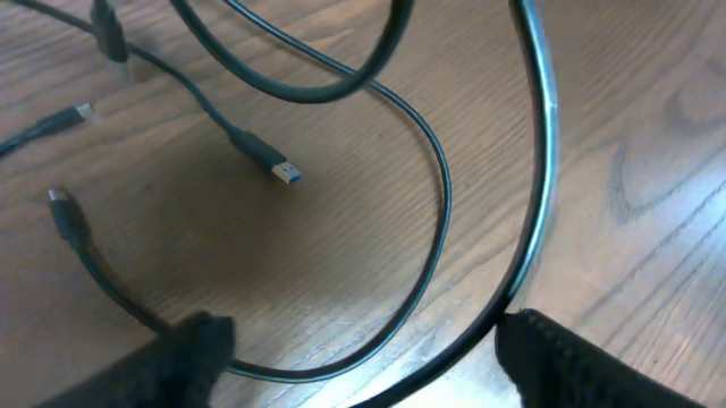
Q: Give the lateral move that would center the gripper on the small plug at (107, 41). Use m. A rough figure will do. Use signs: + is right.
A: -0.15
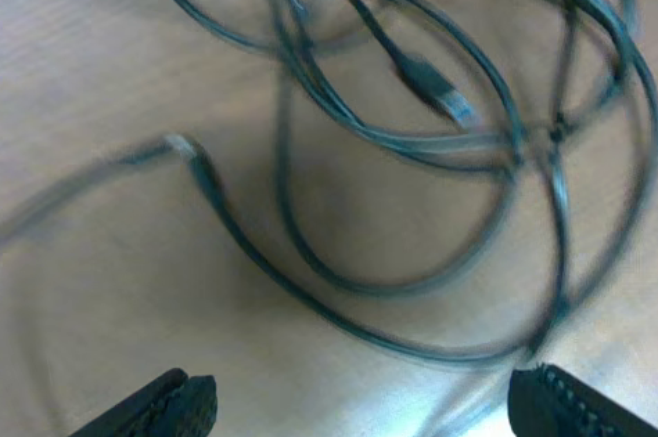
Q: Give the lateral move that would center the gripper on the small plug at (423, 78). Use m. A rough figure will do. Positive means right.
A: 0.03
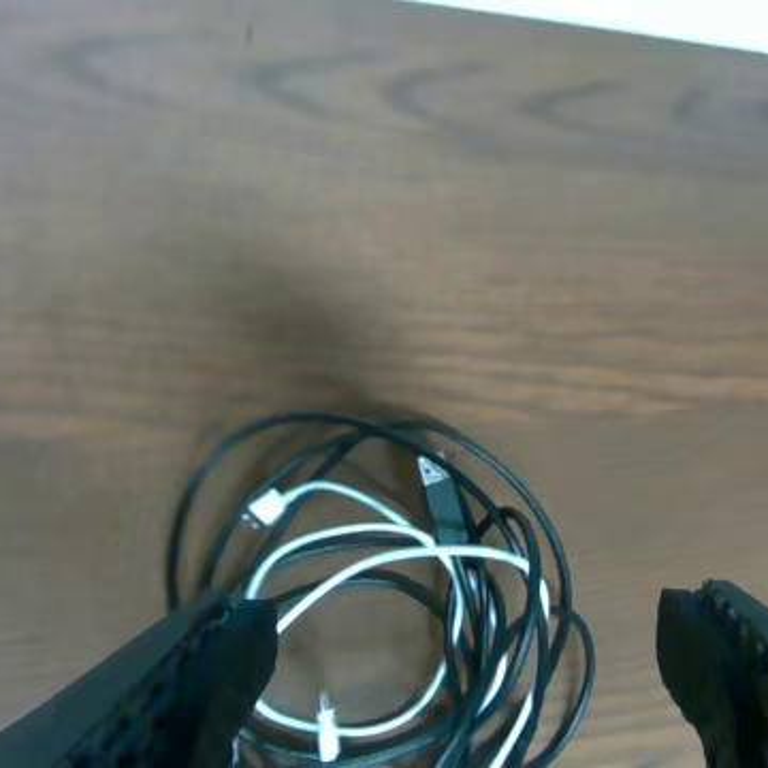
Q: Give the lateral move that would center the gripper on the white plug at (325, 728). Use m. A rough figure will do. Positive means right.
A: -0.06
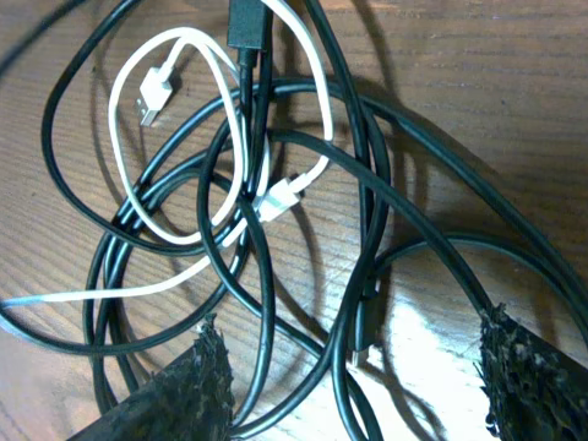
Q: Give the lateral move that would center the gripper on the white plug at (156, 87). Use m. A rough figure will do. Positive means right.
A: -0.09
